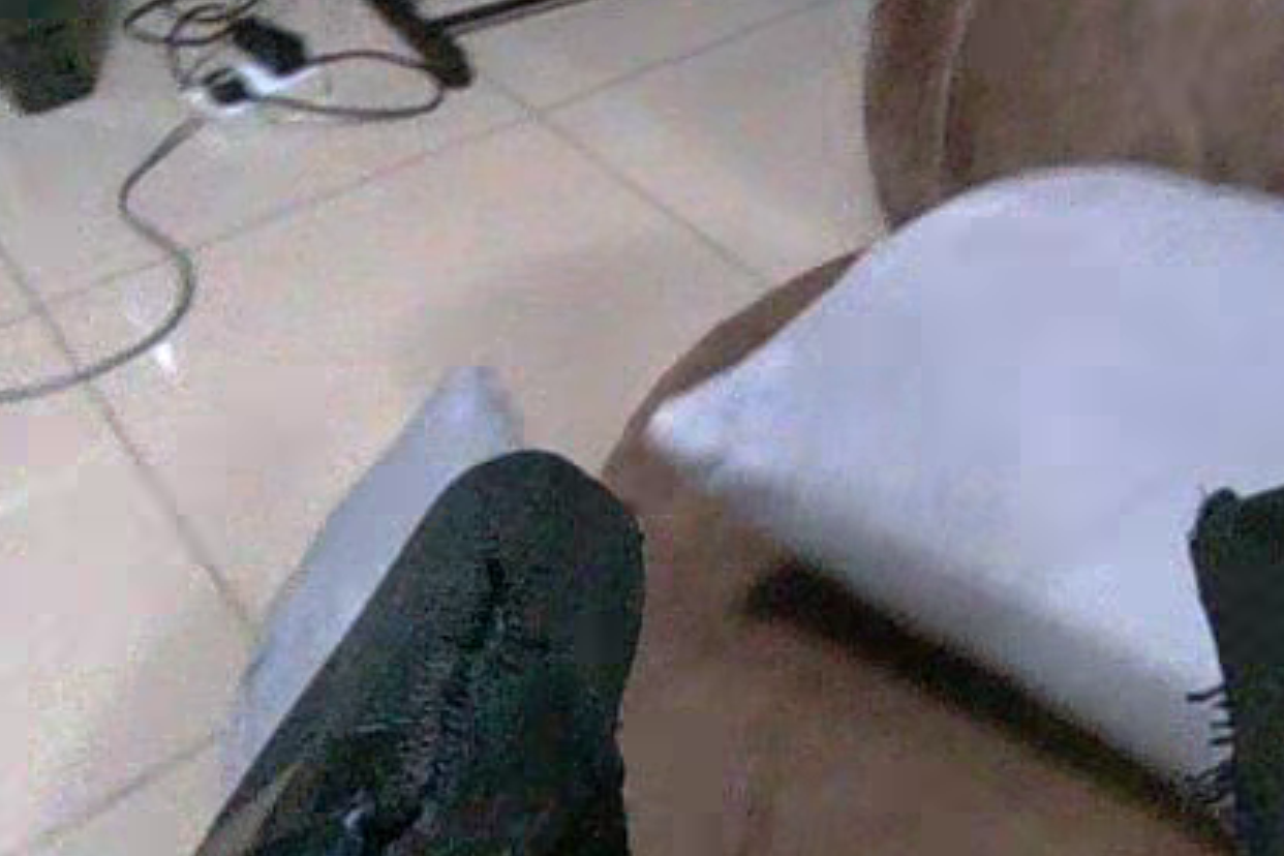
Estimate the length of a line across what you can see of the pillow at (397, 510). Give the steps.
True size ≈ 17.8 cm
Endpoints: (235, 706), (499, 388)
Size in pixels = √((499 - 235)² + (706 - 388)²) = 413 px
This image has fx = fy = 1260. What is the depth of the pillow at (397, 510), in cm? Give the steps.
Depth = focal length · true size / size in pixels = 1260 · 17.8 / 413 = 54.3 cm
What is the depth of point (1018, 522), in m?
0.36
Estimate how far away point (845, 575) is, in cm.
40.2
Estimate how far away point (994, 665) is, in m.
0.39
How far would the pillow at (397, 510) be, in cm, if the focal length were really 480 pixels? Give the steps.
Depth = focal length · true size / size in pixels = 480 · 17.8 / 413 = 20.7 cm
